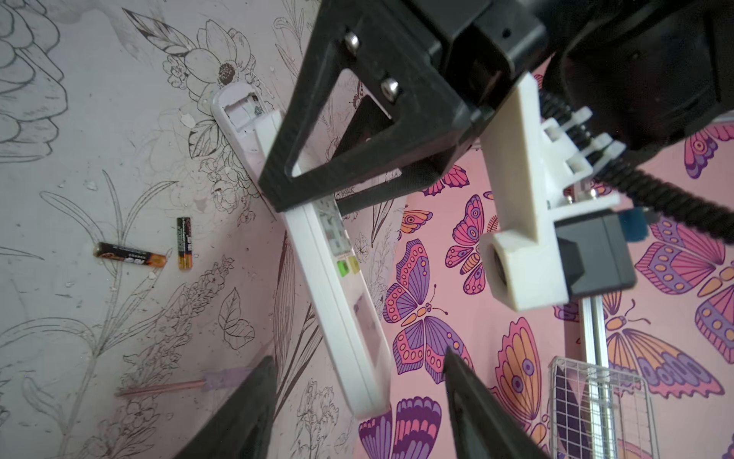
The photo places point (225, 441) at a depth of 6.1 cm.
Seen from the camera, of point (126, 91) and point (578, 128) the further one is point (126, 91).
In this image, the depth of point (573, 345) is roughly 48.6 cm.
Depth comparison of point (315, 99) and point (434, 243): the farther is point (434, 243).
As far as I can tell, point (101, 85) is 18.5 cm from the camera.
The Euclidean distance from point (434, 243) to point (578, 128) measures 59.2 cm.
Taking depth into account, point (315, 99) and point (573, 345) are 62.6 cm apart.
